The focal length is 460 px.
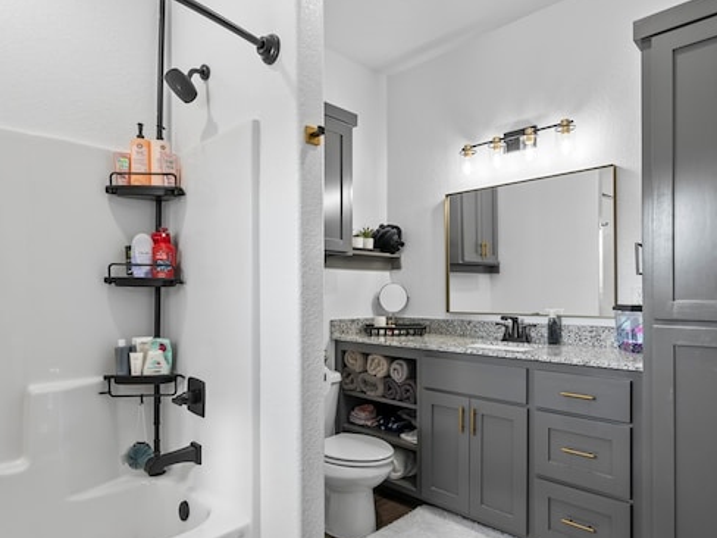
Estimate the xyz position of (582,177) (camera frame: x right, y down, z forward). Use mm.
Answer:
(1225, -500, 2463)

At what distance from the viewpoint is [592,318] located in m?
2.39

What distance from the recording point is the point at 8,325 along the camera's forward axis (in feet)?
5.14

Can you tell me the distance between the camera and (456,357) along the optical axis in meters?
2.33

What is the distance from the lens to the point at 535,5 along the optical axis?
2.66 meters

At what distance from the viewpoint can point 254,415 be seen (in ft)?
4.51

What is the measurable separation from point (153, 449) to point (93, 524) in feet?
0.93

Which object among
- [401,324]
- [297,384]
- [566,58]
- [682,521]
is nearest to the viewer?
[297,384]

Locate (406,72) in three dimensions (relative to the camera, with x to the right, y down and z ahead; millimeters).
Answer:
(357, -1430, 3409)

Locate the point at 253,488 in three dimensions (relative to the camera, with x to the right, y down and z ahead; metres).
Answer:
(-0.31, 0.65, 1.36)

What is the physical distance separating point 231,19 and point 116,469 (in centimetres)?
163

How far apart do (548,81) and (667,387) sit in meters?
1.86

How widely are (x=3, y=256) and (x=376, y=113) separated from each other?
2.59 metres

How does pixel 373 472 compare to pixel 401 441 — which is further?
pixel 401 441

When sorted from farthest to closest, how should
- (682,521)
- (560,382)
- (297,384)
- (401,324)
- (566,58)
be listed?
(401,324), (566,58), (560,382), (682,521), (297,384)

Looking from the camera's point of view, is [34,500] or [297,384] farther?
[34,500]

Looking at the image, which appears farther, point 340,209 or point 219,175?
point 340,209

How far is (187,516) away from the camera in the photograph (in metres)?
1.54

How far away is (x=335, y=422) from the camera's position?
2.92m

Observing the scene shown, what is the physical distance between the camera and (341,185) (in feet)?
9.34

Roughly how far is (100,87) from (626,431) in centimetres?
241

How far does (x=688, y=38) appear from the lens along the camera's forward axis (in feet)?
5.05

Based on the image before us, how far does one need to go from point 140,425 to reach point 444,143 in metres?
2.43
